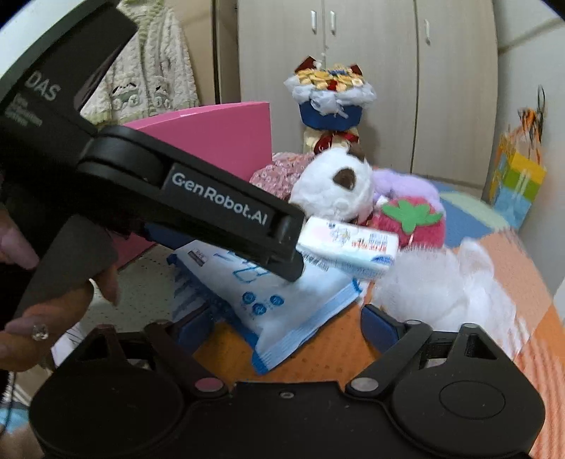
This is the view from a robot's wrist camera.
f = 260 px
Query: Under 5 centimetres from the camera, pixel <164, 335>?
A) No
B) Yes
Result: A
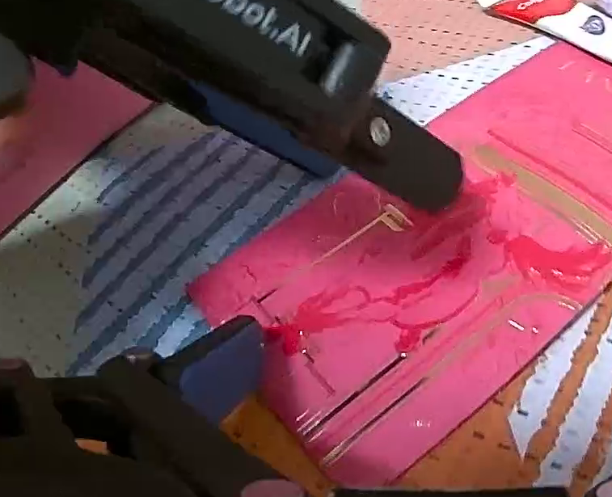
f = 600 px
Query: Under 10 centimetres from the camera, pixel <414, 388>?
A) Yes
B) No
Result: B
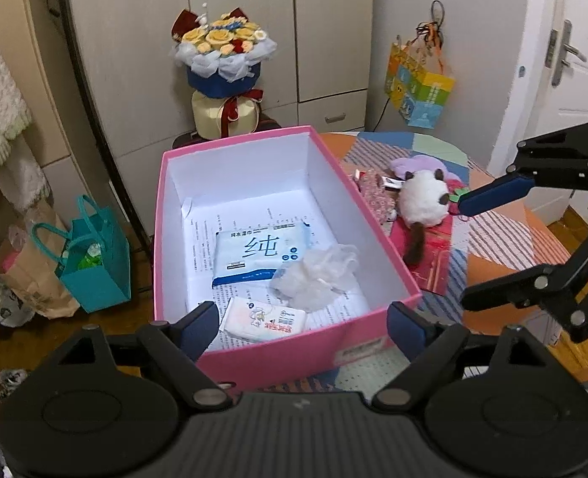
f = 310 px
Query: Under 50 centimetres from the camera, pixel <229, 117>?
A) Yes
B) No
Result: B
